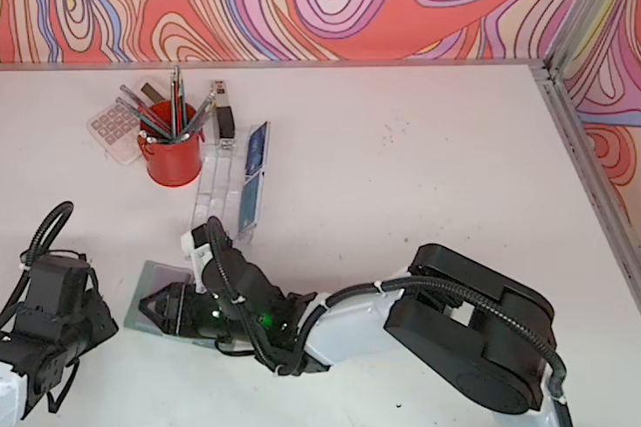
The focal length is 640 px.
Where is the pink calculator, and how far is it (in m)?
(116, 127), 1.122 m
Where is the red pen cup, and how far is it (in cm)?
(170, 143), 100.6 cm
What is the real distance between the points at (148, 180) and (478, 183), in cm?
55.0
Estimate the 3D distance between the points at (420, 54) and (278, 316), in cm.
71.6
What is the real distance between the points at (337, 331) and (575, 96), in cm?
86.7
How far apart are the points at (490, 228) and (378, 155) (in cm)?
21.3
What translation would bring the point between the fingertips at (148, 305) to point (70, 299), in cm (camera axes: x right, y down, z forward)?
-6.0, -6.0, -19.5
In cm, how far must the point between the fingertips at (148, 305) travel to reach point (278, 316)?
22.2
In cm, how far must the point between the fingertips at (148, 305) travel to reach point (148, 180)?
24.1
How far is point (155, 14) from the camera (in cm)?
119.4
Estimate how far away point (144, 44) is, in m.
1.248
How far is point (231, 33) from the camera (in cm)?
124.5
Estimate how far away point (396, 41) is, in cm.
126.8
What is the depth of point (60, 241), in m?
0.779
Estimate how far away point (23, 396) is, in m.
0.594
